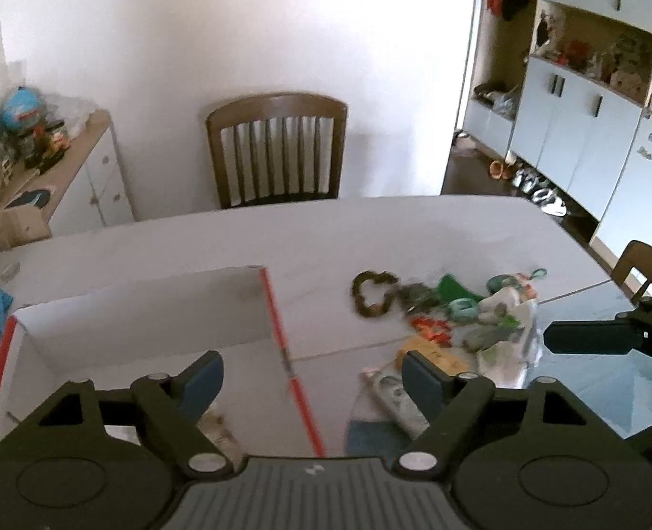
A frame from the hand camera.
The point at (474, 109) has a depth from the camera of 269 centimeters.
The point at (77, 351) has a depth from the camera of 32 centimeters.
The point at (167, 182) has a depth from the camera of 115 centimeters.
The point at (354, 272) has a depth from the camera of 48 centimeters.
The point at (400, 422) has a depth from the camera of 31 centimeters.
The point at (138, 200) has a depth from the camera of 115 centimeters.
